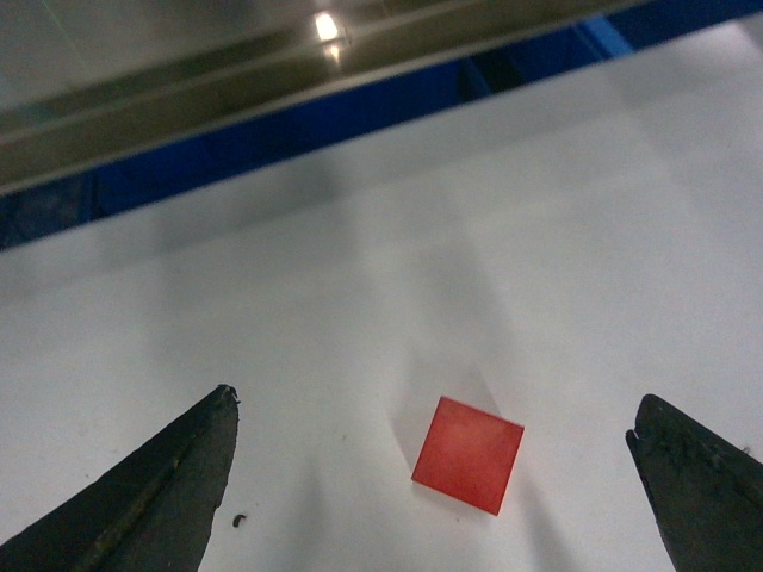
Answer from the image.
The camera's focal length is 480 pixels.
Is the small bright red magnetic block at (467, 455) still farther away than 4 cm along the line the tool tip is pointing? Yes
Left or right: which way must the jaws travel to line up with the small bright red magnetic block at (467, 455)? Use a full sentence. From the hand's current position, the small bright red magnetic block at (467, 455) is to the right.
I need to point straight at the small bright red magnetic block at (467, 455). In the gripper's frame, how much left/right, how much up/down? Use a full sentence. Aligning the claw with the small bright red magnetic block at (467, 455) in the gripper frame takes 2.0 cm right and 7.5 cm down.
